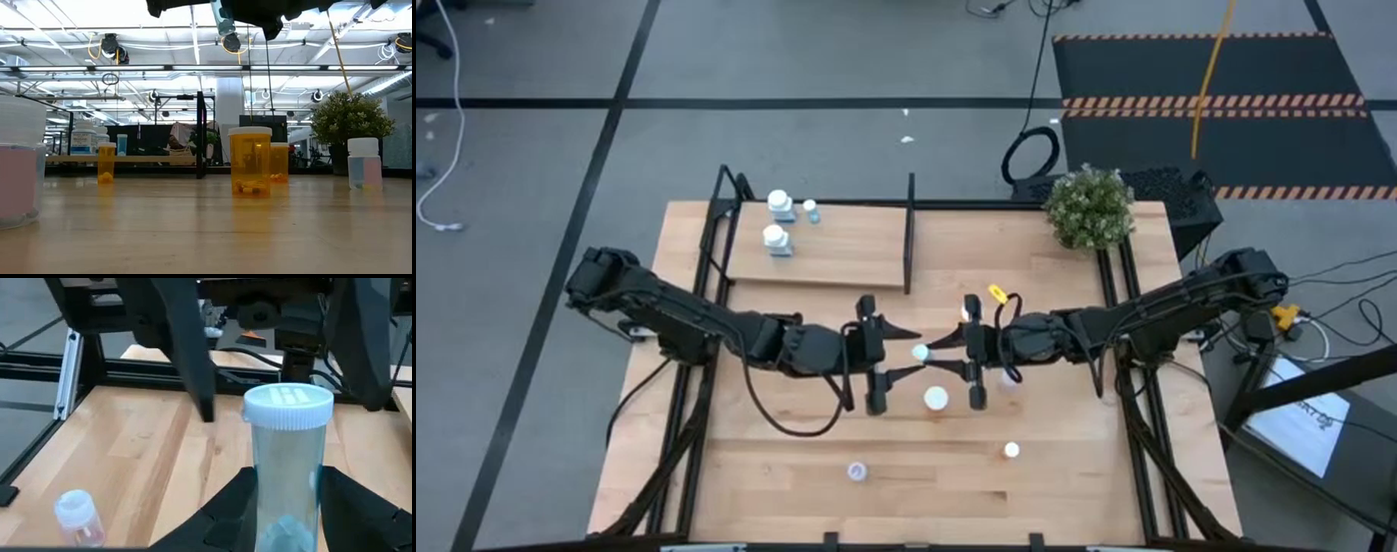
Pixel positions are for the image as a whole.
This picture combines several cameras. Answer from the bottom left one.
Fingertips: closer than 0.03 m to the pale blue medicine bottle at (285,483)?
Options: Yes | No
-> Yes
